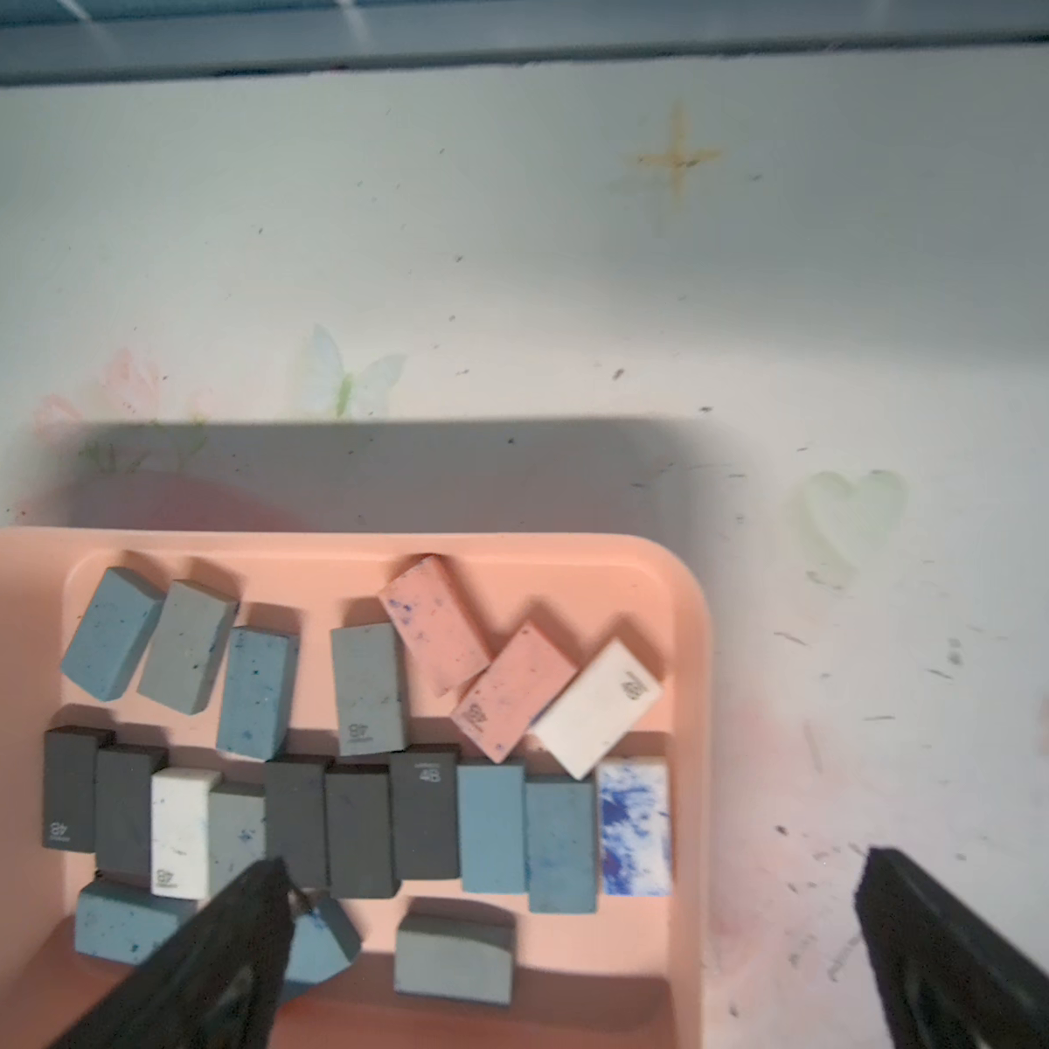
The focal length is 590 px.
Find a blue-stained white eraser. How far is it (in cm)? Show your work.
Pixel: (632, 781)
Opposite edges: (631, 758), (638, 896)
Apparent size = √((638 − 631)² + (896 − 758)²) = 138 px
True size ≈ 4.7 cm
Depth = focal length × true size / apparent size = 590 × 4.7 / 138 = 20.1 cm
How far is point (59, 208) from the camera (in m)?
0.252
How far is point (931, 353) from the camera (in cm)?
21.1
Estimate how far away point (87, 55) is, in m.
0.255
